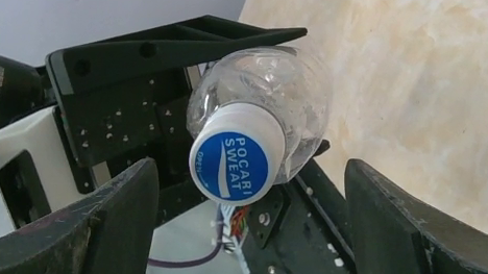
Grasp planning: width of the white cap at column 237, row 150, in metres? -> About 0.029 m.
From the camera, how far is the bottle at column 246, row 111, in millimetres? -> About 158 mm.
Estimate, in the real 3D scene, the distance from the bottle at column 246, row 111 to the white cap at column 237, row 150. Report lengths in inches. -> About 0.6 in.
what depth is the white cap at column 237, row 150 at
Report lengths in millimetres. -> About 148 mm.
